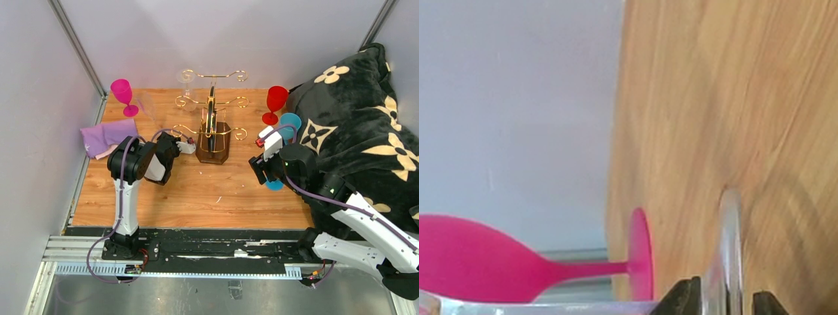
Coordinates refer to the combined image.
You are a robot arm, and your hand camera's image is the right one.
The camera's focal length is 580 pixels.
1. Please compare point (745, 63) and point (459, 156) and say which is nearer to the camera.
point (745, 63)
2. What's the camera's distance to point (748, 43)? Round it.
about 18 centimeters
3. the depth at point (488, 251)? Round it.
about 34 centimeters
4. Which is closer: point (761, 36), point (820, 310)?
point (820, 310)
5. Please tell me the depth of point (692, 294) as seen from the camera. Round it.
about 13 centimeters
